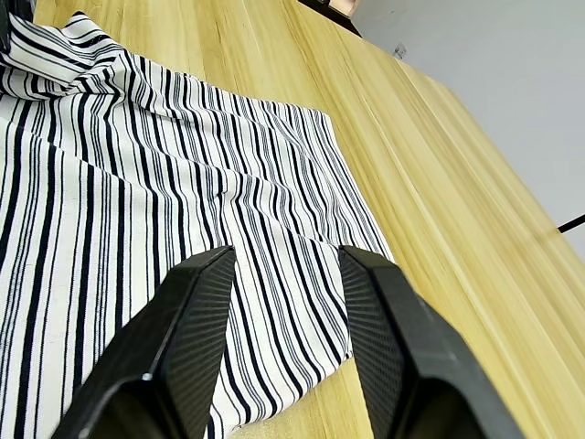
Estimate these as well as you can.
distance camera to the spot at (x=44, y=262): 5.6 inches
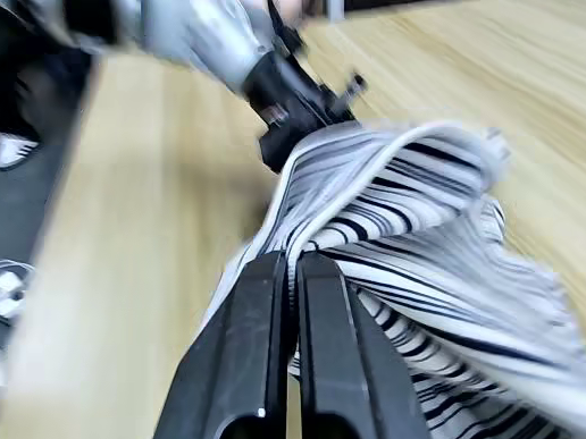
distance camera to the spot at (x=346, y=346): 2.4 inches
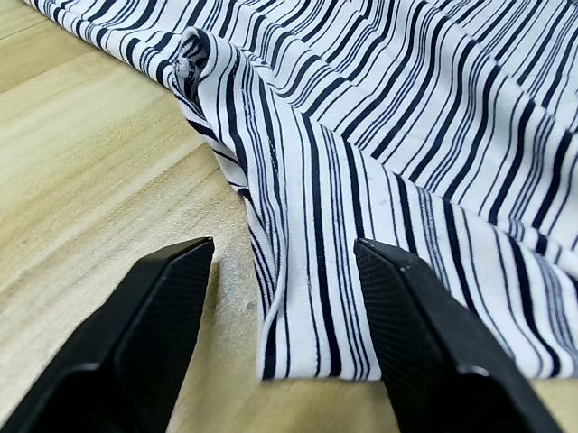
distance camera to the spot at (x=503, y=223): 4.6 inches
